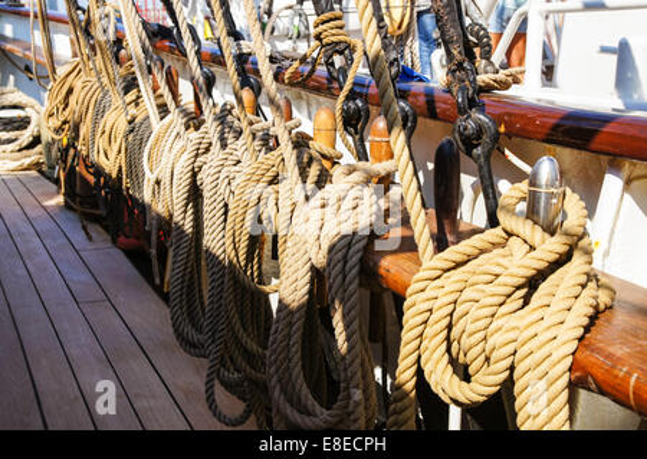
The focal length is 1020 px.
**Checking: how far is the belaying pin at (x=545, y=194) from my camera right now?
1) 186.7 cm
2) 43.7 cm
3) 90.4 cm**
1

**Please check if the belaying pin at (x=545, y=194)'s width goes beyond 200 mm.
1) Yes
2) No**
2

